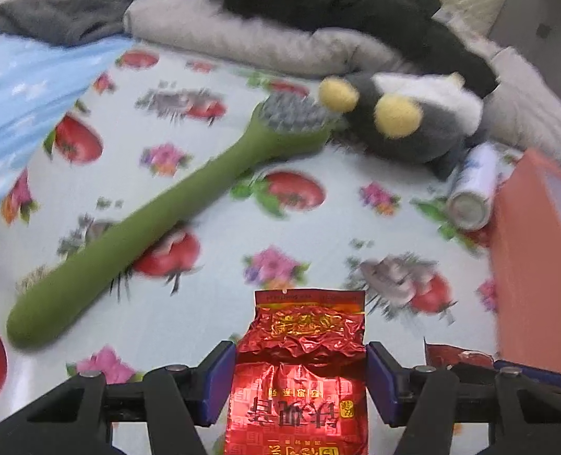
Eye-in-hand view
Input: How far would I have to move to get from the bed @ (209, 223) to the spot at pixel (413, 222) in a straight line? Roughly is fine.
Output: 239 mm
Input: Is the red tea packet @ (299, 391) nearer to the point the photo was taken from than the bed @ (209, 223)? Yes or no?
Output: yes
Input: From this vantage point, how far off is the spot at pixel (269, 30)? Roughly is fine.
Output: 675 mm
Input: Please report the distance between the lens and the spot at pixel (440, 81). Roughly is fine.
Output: 558 mm
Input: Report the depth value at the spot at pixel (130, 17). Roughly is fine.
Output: 632 mm
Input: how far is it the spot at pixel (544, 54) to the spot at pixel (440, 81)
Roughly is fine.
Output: 1948 mm
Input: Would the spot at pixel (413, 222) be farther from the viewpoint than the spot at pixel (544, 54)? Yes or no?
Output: no
